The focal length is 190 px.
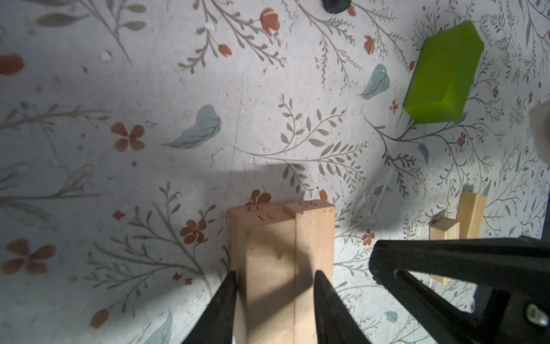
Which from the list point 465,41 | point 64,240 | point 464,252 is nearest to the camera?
point 64,240

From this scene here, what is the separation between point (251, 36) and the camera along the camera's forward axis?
0.101 m

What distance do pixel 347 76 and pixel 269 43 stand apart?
5.9 centimetres

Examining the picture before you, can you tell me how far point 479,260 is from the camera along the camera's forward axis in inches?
3.72

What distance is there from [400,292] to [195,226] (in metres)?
0.122

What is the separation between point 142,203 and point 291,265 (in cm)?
7.4

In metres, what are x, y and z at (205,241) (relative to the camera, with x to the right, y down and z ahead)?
(-0.037, 0.034, 0.102)

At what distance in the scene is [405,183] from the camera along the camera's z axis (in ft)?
0.577

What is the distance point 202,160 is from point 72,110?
0.051m

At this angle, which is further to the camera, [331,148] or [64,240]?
[331,148]

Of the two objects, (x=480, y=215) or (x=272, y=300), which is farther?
(x=480, y=215)

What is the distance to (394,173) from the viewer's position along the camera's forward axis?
0.167m

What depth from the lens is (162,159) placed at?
89 millimetres

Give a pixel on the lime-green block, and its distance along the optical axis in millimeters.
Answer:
[443, 75], 143 millimeters

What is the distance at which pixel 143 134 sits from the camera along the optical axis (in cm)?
8.5

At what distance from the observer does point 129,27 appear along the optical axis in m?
0.079

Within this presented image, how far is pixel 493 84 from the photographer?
0.234m

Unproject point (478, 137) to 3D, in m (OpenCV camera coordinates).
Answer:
(0.244, -0.039, 0.232)
